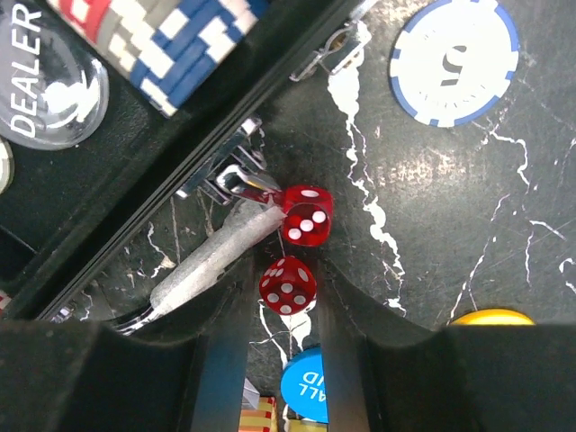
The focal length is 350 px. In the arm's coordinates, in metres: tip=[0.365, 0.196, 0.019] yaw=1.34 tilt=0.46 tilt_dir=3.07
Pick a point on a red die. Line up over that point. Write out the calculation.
Red die: at (286, 283)
Where the gripper would land: (284, 266)
Offset right in the picture ≈ 0.001 m
Offset up in the picture ≈ -0.002 m
Picture right, in the arm's axes = (cos(yaw), sin(yaw)) = (cos(1.34), sin(1.34)) = (0.229, 0.973)
Picture up, in the arm's axes = (-sin(yaw), cos(yaw)) = (-0.973, 0.229)
Move = offset right × picture right + offset up × picture up = 0.001 × (0.229, 0.973) + (-0.002) × (-0.973, 0.229) = (0.002, 0.001) m
New position = tip + move = (0.365, 0.196) + (0.002, 0.001) = (0.367, 0.197) m
Length of the move = √(0.002² + 0.001²) = 0.002 m
Lined up before moving (within 0.02 m)? 0.002 < 0.02, so yes
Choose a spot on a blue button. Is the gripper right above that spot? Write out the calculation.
Blue button: at (302, 389)
Where the gripper would land: (284, 266)
Offset right in the picture ≈ 0.009 m
Offset up in the picture ≈ -0.072 m
Picture right, in the arm's axes = (cos(yaw), sin(yaw)) = (cos(1.34), sin(1.34)) = (0.229, 0.973)
Picture up, in the arm's axes = (-sin(yaw), cos(yaw)) = (-0.973, 0.229)
Move = offset right × picture right + offset up × picture up = 0.009 × (0.229, 0.973) + (-0.072) × (-0.973, 0.229) = (0.072, -0.008) m
New position = tip + move = (0.365, 0.196) + (0.072, -0.008) = (0.437, 0.188) m
Length of the move = √(0.072² + (-0.008)²) = 0.072 m
Lined up (within 0.02 m)? 0.072 ≥ 0.02, so no
